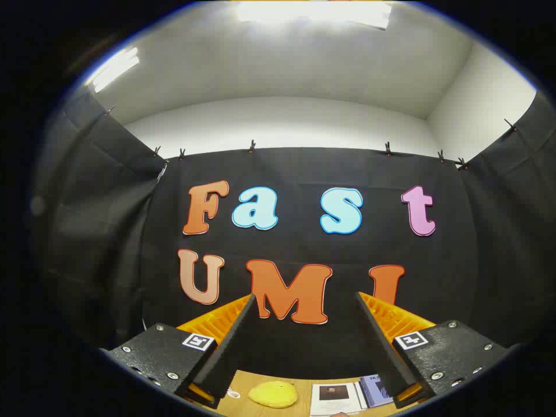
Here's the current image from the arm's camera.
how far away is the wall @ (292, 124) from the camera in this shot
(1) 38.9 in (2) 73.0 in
(2)
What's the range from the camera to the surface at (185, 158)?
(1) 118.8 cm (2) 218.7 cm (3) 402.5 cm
(1)
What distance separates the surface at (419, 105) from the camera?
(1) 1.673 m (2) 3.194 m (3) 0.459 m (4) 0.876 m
(1)
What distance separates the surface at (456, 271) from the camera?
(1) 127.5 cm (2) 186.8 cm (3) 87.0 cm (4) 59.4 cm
(4)
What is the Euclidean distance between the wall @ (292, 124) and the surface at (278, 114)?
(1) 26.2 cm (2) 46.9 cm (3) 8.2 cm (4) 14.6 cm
(1)
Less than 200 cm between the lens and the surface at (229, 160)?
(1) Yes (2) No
(1)
